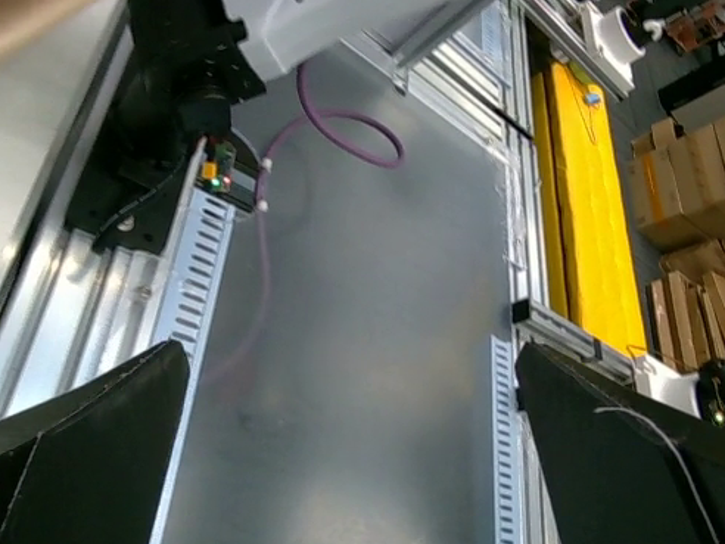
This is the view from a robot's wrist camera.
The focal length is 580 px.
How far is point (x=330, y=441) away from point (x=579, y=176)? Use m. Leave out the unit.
1.821
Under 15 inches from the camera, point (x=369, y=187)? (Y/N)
N.
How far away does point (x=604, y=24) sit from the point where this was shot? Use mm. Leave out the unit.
1158
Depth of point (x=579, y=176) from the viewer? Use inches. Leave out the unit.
80.1
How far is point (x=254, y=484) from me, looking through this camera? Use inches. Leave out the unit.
16.2
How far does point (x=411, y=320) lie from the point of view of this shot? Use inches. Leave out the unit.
22.9
